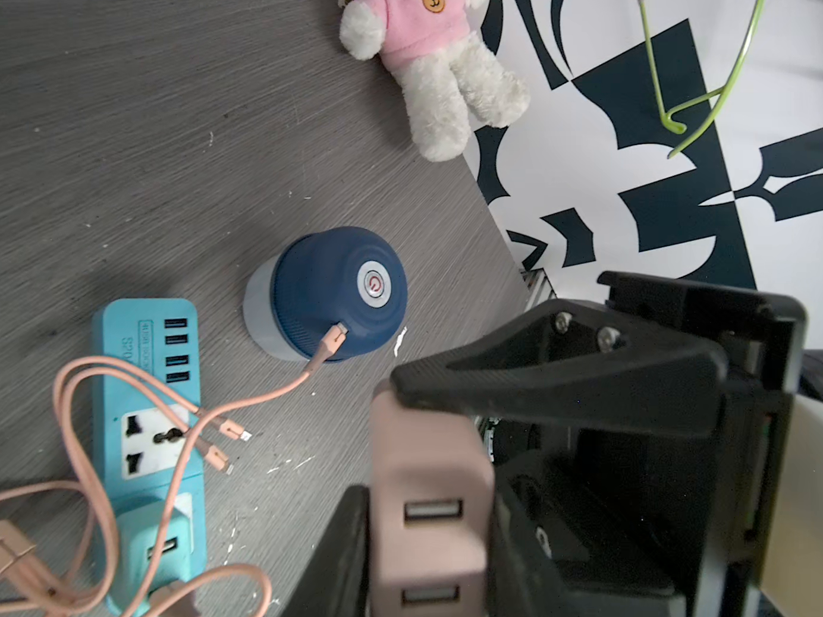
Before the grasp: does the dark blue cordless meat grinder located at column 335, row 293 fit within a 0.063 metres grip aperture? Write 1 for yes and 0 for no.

0

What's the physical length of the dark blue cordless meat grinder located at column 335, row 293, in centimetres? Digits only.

12.7

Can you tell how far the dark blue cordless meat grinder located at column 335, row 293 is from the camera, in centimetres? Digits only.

24.5

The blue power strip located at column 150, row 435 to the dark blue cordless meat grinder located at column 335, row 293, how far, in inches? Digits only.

5.0

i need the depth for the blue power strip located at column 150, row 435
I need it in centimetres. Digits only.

22.7

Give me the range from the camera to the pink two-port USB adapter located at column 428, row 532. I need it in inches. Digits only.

3.1

